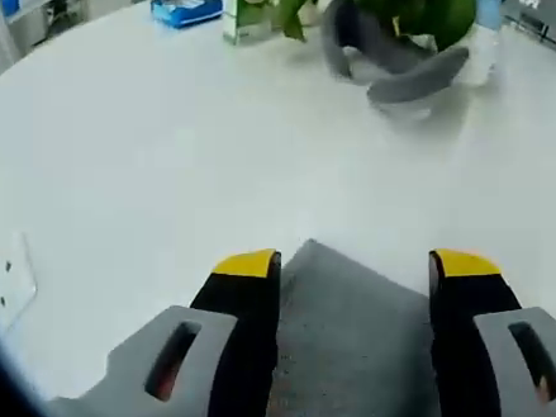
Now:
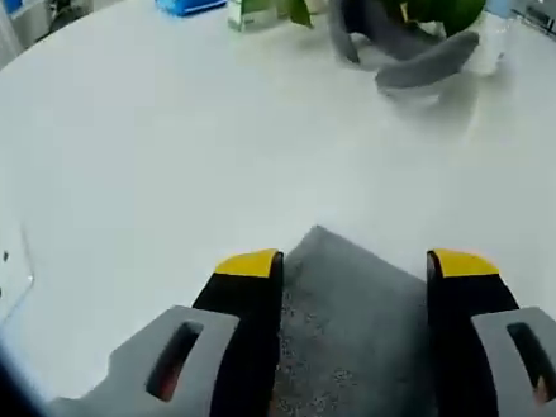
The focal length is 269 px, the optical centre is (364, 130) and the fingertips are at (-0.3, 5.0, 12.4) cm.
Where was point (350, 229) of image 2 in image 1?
[345, 243]
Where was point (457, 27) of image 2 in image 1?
[448, 41]
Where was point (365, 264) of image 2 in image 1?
[359, 277]
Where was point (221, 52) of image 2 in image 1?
[215, 65]
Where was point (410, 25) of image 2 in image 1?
[402, 38]
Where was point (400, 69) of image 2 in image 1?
[392, 83]
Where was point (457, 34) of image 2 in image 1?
[447, 49]
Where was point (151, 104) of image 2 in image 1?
[148, 118]
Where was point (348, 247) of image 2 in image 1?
[342, 261]
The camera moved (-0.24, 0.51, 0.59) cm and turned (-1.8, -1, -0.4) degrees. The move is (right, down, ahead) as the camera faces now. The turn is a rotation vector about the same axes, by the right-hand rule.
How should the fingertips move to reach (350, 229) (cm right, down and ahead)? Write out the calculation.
In image 1: (345, 243)
Lens distortion: small
With the camera's turn undone = (345, 243) rotated by (1.8, 1, 0.4) degrees = (349, 233)
Disparity in y = 233 − 229 = 4 px, too small to triangulate
Depth ≈ 14.8 cm
Right of the camera ≈ -0.8 cm
Down from the camera ≈ 5.7 cm
From the fingertips = (right, down, depth) − fingertips = (-0.8, 5.7, 14.8) − (-0.3, 5.0, 12.4) = (-0.5, 0.7, 2.4) cm
Between the fingers? no
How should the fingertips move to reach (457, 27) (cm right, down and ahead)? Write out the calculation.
In image 1: (448, 41)
Lens distortion: too large to triangulate
Depth ≈ 25.7 cm
Right of the camera ≈ 9.9 cm
Down from the camera ≈ -10.9 cm
From the fingertips = (right, down, depth) − fingertips = (9.9, -10.9, 25.7) − (-0.3, 5.0, 12.4) = (10.2, -15.9, 13.3) cm
Between the fingers? no
